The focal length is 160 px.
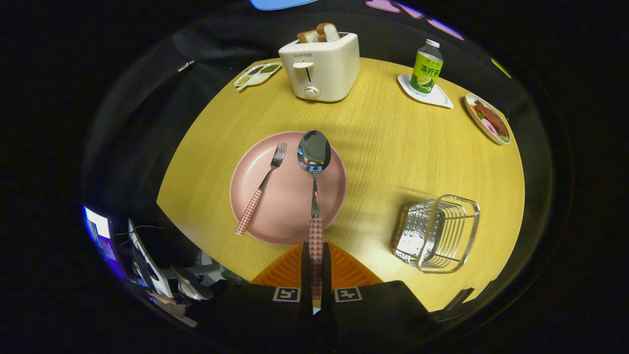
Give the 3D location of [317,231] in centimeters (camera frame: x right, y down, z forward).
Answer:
(-0.1, 4.8, 13.7)

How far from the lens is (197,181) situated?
1.068 feet

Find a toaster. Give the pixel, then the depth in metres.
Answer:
[322, 66], 0.212 metres

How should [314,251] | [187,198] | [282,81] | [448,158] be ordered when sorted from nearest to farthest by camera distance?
[314,251] → [448,158] → [187,198] → [282,81]

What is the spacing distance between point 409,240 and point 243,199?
0.28m

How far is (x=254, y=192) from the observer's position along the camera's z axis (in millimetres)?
278

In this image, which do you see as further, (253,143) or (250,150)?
(253,143)

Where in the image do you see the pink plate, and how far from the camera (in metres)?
(265, 221), 0.256 metres

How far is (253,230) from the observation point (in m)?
0.24

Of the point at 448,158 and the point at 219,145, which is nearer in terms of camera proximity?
the point at 448,158

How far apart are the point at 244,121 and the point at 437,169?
44.9 cm

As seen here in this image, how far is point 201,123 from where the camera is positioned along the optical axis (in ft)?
1.34

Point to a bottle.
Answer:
[426,69]

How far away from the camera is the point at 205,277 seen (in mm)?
1160

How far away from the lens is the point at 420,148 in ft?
0.83

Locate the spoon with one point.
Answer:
(314, 196)

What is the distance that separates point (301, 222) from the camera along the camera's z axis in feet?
0.81

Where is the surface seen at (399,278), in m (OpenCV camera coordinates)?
(0.133, 0.180, 0.197)

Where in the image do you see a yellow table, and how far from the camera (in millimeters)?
[383,147], 268 millimeters

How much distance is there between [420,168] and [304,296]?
27.7 cm

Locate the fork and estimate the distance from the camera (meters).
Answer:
(261, 189), 0.265 meters

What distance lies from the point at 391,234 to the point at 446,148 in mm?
224

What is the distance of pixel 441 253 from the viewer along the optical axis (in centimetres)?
19.0
